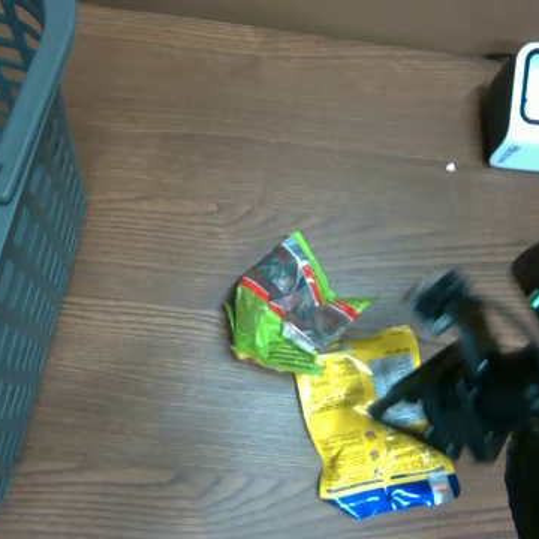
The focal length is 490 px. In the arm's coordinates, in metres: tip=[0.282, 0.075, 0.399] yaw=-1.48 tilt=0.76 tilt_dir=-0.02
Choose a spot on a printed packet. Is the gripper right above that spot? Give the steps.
Printed packet: pixel (387, 473)
Where the gripper would land: (200, 426)
Gap right in the picture: about 0.181 m
Gap up in the picture: about -0.043 m
Picture right, in the arm's axes = (cos(yaw), sin(yaw)) = (cos(-1.48), sin(-1.48)) = (0.091, -0.996)
Picture up, in the arm's axes = (-sin(yaw), cos(yaw)) = (0.996, 0.091)
Move = gap right * picture right + gap up * picture up = 0.181 * (0.091, -0.996) + (-0.043) * (0.996, 0.091) = (-0.026, -0.184) m
Target = tip + move = (0.282, 0.075) + (-0.026, -0.184) = (0.256, -0.109) m
Distance to move = sqrt((-0.026)^2 + (-0.184)^2) = 0.186 m
Lined up (within 0.02 m)? 0.186 >= 0.02, so no
